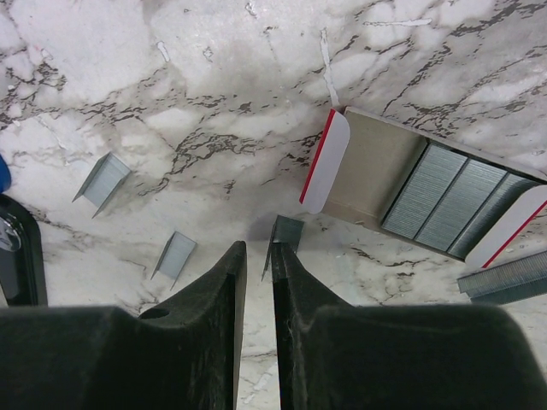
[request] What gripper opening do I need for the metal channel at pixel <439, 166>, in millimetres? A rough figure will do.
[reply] 13 millimeters
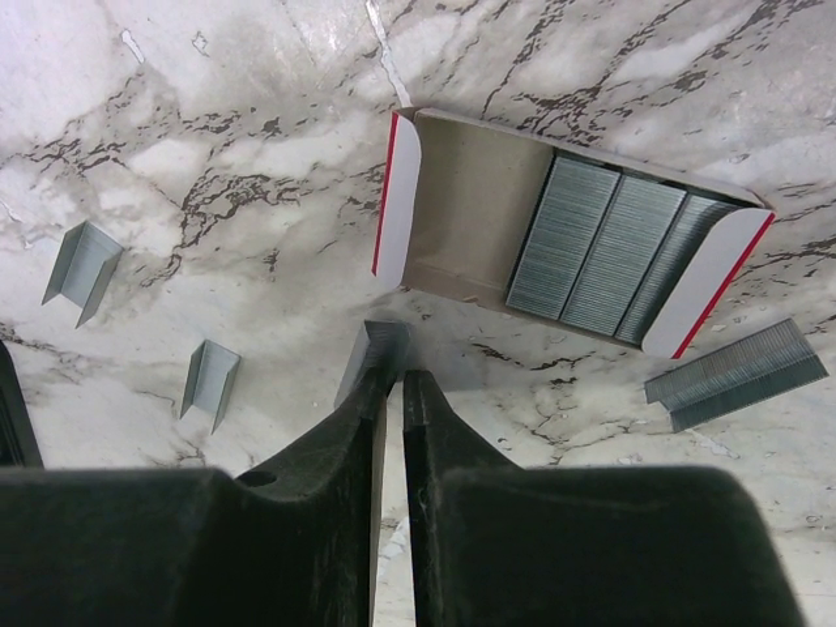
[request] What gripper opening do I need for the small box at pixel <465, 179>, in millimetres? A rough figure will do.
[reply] 39 millimeters
